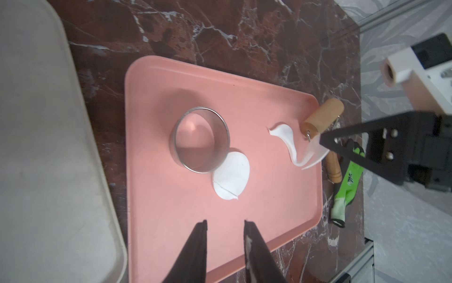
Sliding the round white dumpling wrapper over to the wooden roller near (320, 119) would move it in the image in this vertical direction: up.
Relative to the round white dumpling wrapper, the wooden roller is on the right in the image.
